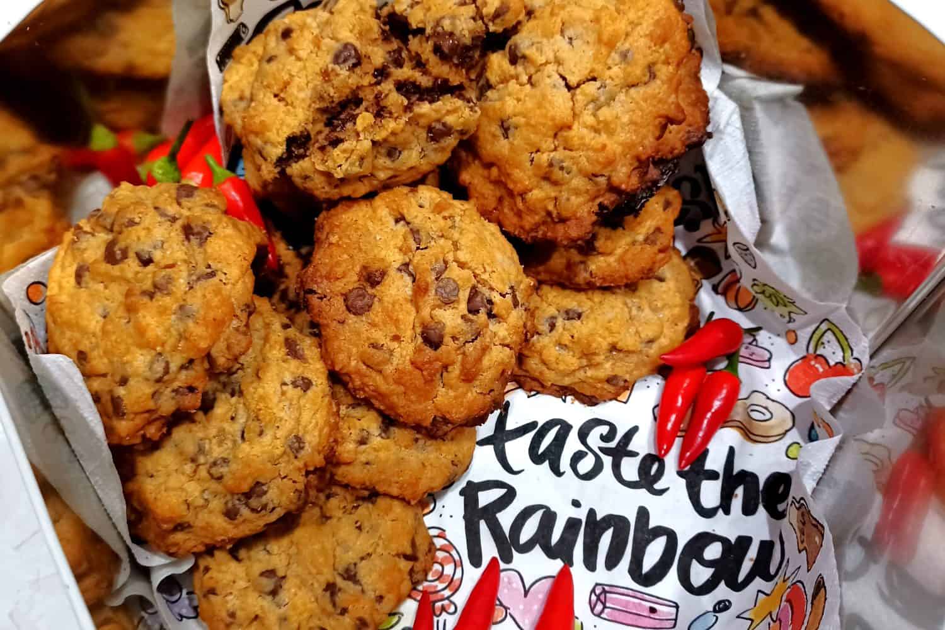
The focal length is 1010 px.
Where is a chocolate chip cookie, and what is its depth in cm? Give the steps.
Location: (152, 302)
Opposite edges: (111, 442), (186, 185)
Span in the image = sqrt((186 - 111)^2 + (442 - 185)^2) = 268 px
Physical span: about 6.8 cm
Distance = focal length * physical span / span in the image = 1010 * 6.8 / 268 = 25.6 cm
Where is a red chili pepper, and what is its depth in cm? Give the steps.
Location: (710, 410)
Opposite edges: (680, 469), (737, 352)
Span in the image = sqrt((737 - 680)^2 + (469 - 352)^2) = 130 px
Physical span: about 4.2 cm
Distance = focal length * physical span / span in the image = 1010 * 4.2 / 130 = 32.6 cm
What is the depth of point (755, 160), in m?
0.323
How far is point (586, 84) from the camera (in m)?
0.277
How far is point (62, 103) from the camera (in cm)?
27.4
